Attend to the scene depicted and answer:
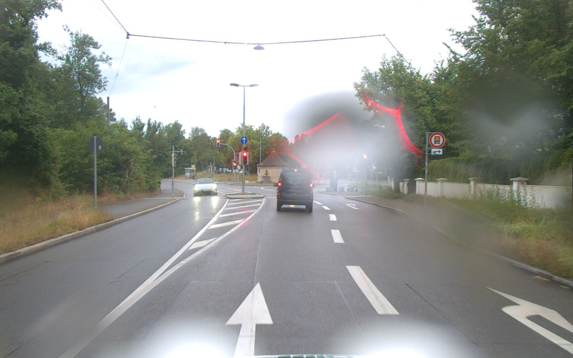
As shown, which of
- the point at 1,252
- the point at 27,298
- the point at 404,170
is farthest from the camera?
the point at 404,170

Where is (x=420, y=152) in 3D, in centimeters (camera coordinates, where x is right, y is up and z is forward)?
(978, 170, 3648)

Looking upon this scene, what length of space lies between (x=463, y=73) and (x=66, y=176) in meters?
24.1

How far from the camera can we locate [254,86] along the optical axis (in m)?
37.6

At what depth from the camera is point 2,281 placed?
7.62 m

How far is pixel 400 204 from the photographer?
2609 cm

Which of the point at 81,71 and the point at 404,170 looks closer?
the point at 404,170

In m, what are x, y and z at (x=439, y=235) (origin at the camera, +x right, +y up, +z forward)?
(4.11, -1.57, 13.35)

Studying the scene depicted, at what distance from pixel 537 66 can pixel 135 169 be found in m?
25.3

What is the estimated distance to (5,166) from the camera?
21.5 m

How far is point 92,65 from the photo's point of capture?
4592 centimetres

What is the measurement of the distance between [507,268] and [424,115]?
26.4 meters

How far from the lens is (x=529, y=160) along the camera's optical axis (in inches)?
716

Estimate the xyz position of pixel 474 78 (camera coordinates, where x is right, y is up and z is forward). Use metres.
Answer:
(7.83, 3.99, 20.53)

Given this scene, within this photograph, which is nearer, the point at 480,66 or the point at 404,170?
the point at 480,66

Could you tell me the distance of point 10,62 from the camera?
21.4 m

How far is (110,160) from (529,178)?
23.9m

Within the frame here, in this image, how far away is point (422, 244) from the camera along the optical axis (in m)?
11.3

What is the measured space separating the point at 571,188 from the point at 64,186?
25178 mm

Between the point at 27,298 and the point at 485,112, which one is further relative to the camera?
the point at 485,112

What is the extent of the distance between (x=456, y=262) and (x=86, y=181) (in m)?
25.3

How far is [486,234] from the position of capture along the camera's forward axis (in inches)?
421

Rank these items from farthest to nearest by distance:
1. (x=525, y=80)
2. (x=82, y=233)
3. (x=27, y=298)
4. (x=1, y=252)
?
1. (x=525, y=80)
2. (x=82, y=233)
3. (x=1, y=252)
4. (x=27, y=298)
